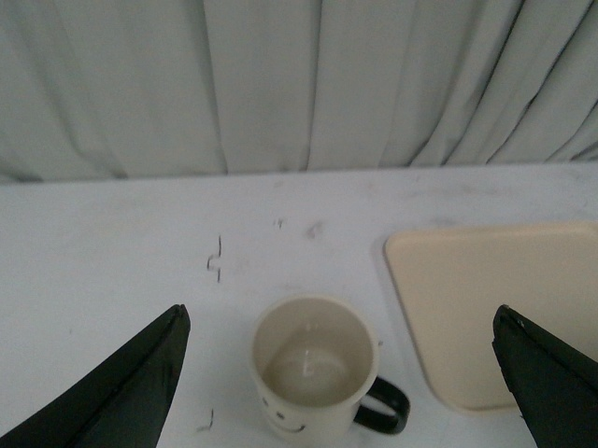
**In 3D, how far are the fingertips from the mug at <310, 367>?**
Roughly 0.265 metres.

